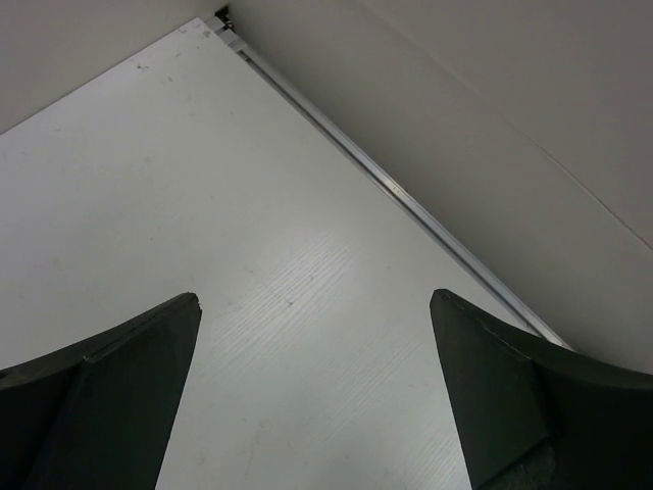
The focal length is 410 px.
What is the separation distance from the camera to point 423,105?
0.425m

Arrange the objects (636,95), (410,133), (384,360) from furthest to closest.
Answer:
(410,133) > (384,360) > (636,95)

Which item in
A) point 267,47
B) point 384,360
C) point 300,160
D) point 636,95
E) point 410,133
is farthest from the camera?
point 267,47

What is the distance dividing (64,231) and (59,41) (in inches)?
8.44

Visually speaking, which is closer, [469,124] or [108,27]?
[469,124]

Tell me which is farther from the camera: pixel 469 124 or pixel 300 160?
pixel 300 160

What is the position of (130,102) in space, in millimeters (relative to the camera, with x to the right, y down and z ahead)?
(-253, -185, 510)

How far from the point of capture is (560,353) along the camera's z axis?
0.281 feet

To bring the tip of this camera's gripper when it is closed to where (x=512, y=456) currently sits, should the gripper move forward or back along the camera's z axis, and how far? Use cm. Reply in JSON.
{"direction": "back", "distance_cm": 6.4}

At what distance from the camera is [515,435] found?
0.273 ft

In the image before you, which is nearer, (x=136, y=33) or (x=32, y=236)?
(x=32, y=236)

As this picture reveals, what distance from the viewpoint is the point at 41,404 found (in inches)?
2.68

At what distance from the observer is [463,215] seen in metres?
0.498

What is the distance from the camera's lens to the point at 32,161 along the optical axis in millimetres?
474

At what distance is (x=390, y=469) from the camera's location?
0.406 metres

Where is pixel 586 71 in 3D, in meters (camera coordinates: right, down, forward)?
(0.181, -0.124, 0.280)

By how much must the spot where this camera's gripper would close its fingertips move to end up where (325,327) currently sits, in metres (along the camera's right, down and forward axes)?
(0.002, 0.068, 0.295)

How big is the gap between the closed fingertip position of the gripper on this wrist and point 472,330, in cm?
6.1

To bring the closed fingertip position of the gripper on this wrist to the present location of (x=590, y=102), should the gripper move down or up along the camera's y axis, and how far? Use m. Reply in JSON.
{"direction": "up", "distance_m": 0.126}

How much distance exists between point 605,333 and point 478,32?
1.153ft

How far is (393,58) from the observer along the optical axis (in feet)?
1.355

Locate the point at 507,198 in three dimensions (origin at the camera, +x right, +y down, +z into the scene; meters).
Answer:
(0.189, -0.052, 0.424)

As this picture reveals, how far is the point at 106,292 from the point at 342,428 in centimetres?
29.1

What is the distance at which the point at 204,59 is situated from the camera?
21.23 inches

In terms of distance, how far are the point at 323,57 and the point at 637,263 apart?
402 millimetres

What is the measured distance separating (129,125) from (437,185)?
1.285 feet

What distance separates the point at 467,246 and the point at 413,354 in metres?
0.171
